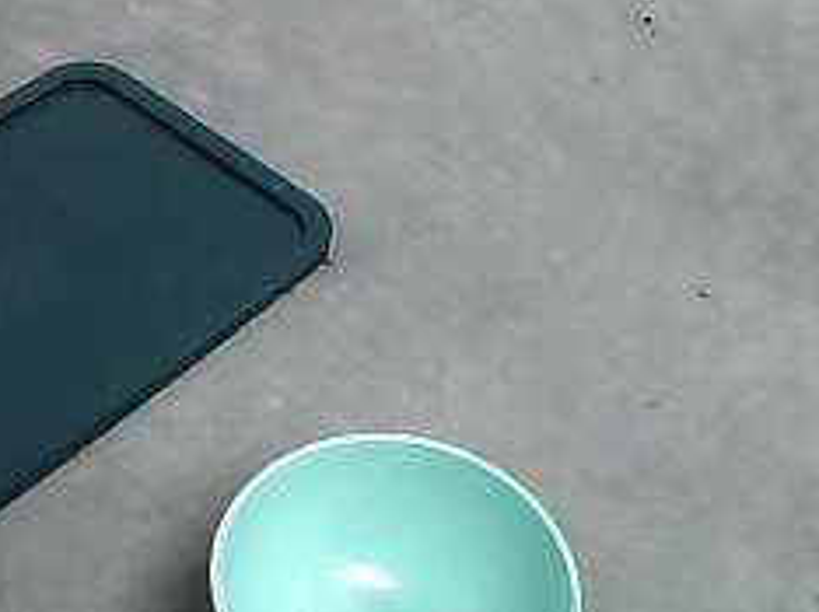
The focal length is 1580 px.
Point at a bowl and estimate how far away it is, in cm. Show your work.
Location: (397, 596)
Edge pixels: (211, 603), (582, 603)
Span in the image = 582 − 211 = 371 px
Actual span ≈ 12.3 cm
Depth = focal length × actual span ÷ span in the image = 1580 × 12.3 ÷ 371 = 52.4 cm
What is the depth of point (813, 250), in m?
0.723
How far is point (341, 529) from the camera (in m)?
0.558
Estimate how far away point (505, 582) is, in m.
0.552
